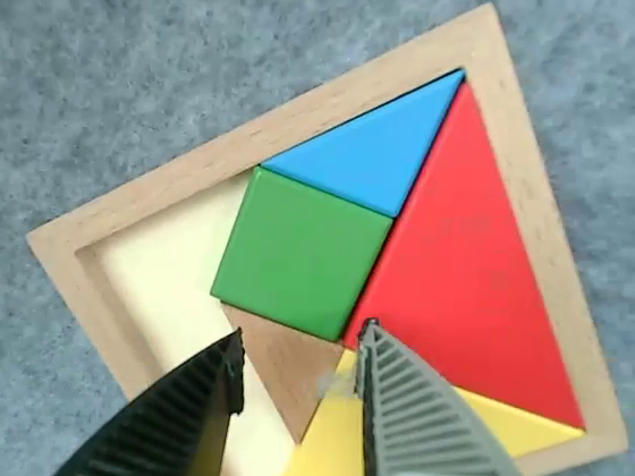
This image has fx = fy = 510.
Prompt: How much is the width of the green square? (in meters)
Response: ~0.035 m

Prompt: Camera distance of the red triangle near x=451, y=286? (in meters)
Response: ~0.126 m

Prompt: The square wooden tray is how far from the camera? (in meters)
Response: ~0.137 m

